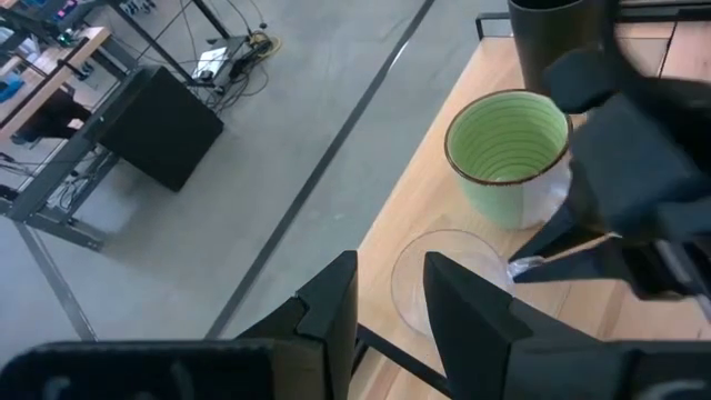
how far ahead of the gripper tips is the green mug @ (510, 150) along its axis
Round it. Roughly 20 cm.
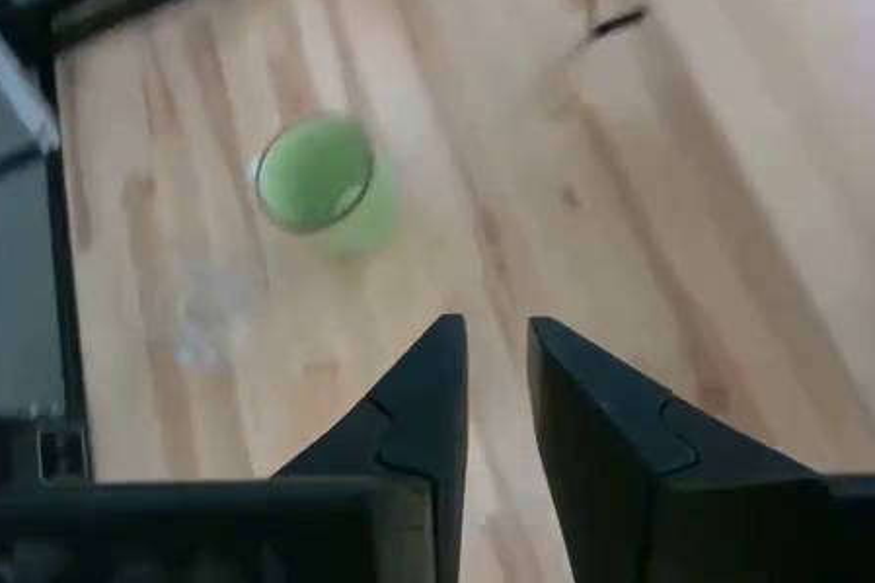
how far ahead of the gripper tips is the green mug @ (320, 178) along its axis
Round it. Roughly 36 cm.
